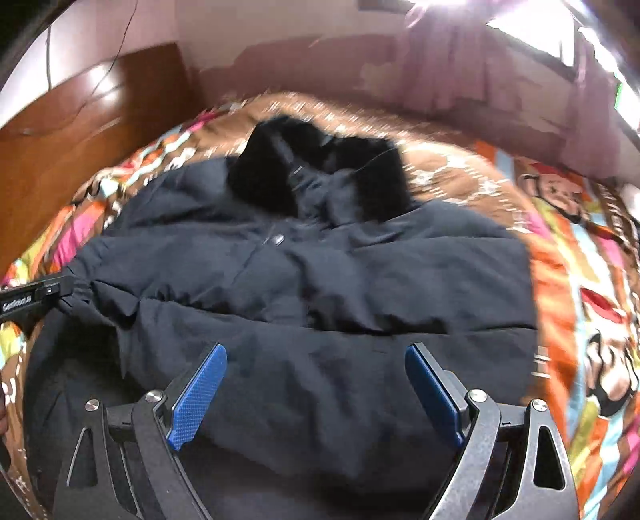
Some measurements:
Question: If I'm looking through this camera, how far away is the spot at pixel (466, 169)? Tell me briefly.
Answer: Estimated at 29.4 cm.

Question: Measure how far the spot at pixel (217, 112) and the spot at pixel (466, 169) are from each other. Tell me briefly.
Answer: Roughly 76.2 cm.

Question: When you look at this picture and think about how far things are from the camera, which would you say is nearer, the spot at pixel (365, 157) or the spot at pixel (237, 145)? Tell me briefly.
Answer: Pretty sure it's the spot at pixel (365, 157).

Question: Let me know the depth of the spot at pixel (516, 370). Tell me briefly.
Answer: 10.8 cm from the camera.

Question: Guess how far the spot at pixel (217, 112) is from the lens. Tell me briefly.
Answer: Close to 63.7 cm.

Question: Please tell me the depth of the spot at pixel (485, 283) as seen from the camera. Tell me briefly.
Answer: 16.5 cm or so.

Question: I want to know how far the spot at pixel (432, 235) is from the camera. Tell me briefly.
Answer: The spot at pixel (432, 235) sits about 22.6 cm away.

